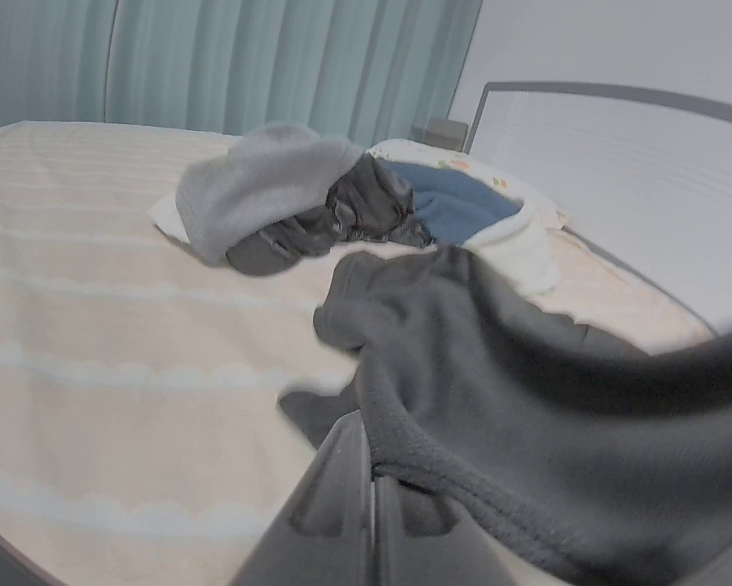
Prompt: What's the distance from my viewpoint to the spot at pixel (226, 456)?
Response: About 0.125 m.

Prompt: If I'm looking through this camera, how far away is the spot at pixel (179, 395)?
Response: About 0.141 m.

Prompt: Estimate depth: the spot at pixel (439, 145).
Response: About 1.331 m.

Prompt: How far into the scene is the spot at pixel (291, 74), counting from the camera?
Response: About 1.129 m.

Prompt: Figure out whether the spot at pixel (600, 193) or the spot at pixel (629, 292) is nearer the camera.
Response: The spot at pixel (629, 292).

